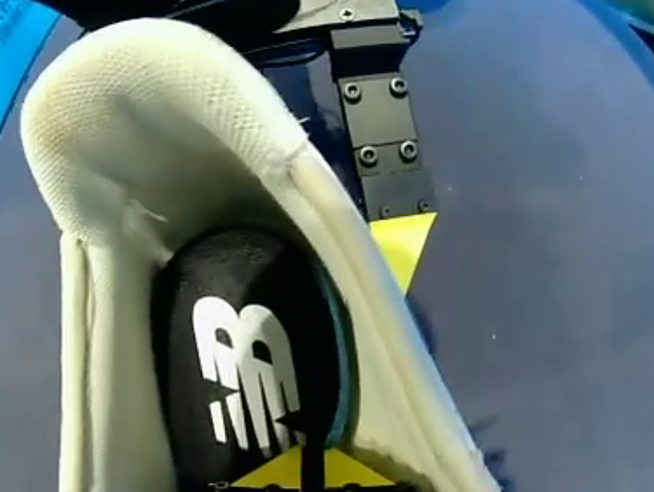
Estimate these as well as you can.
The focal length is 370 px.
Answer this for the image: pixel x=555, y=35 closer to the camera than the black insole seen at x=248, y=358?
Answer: No
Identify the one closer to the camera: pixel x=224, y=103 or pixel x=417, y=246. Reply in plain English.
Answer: In the depth comparison of pixel x=224, y=103 and pixel x=417, y=246, the closer one is pixel x=224, y=103.
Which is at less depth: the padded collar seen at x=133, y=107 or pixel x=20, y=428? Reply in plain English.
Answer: Of the padded collar seen at x=133, y=107 and pixel x=20, y=428, the one in front from the camera's view is the padded collar seen at x=133, y=107.
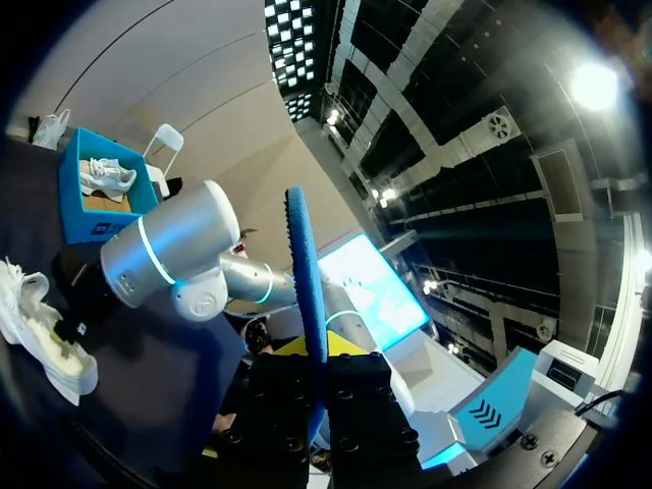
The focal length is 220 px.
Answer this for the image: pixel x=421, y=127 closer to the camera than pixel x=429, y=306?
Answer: Yes
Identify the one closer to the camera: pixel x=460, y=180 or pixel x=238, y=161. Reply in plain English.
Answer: In the depth comparison of pixel x=460, y=180 and pixel x=238, y=161, the closer one is pixel x=238, y=161.
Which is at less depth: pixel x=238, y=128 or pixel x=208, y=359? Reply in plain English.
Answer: Of pixel x=238, y=128 and pixel x=208, y=359, the one in front from the camera's view is pixel x=208, y=359.
